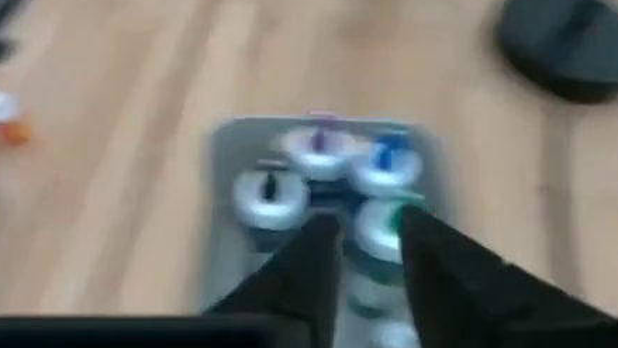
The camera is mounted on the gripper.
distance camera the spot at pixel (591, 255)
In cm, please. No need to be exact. roughly 32 cm
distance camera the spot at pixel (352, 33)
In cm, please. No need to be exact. roughly 43 cm
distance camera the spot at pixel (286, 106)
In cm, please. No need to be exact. roughly 38 cm
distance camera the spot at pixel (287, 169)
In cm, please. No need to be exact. roughly 23 cm
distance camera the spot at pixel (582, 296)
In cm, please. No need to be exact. roughly 30 cm
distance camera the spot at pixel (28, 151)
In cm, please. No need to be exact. roughly 34 cm
